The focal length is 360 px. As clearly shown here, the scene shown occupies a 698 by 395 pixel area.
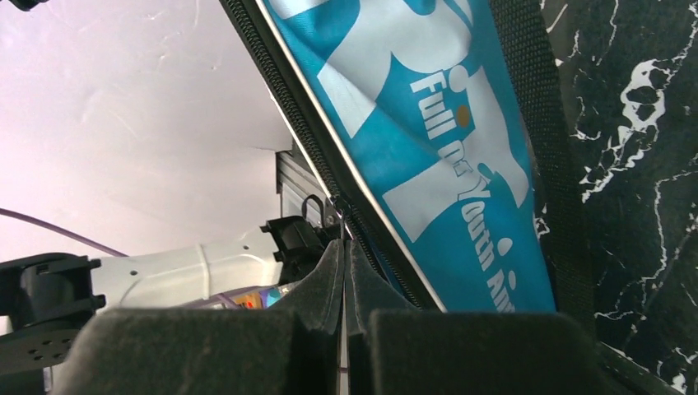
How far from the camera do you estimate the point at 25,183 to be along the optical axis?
0.54m

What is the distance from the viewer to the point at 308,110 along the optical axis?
0.15 meters

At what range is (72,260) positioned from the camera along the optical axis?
0.36 meters

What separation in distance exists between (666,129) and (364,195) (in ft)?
0.67

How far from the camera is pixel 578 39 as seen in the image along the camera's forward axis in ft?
0.82

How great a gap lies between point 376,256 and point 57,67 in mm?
597

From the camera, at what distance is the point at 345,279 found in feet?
0.33

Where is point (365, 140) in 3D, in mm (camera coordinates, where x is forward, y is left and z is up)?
(160, -7, 27)

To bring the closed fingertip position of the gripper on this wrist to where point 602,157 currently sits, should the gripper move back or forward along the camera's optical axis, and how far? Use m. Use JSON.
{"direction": "forward", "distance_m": 0.103}

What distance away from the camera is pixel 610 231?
25.6 centimetres

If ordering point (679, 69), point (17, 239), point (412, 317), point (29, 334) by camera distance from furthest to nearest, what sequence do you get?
1. point (17, 239)
2. point (29, 334)
3. point (679, 69)
4. point (412, 317)

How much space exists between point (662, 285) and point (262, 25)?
0.29m

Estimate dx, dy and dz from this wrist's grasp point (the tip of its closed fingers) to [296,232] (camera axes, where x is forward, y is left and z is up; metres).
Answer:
(0.366, 0.075, -0.025)

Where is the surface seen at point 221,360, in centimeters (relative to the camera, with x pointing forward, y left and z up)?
(3.1, 1.1, -1.4)

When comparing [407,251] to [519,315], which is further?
[407,251]

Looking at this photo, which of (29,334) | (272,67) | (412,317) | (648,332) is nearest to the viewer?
(412,317)

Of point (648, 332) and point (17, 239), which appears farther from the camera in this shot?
point (17, 239)

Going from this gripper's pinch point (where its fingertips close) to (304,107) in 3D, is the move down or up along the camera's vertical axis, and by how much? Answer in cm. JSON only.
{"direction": "up", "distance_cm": 6.1}

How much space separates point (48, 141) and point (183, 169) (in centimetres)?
20.0

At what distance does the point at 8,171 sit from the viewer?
0.53 meters

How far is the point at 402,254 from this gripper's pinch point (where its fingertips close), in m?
0.03

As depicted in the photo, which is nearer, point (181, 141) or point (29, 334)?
point (29, 334)

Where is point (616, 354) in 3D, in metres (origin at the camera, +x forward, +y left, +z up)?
(0.267, -0.203, -0.116)

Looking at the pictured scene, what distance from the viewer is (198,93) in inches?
24.81

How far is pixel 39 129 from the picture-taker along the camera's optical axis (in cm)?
52.8

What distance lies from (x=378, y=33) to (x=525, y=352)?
16.1 centimetres

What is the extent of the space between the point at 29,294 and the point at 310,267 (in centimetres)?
29.6
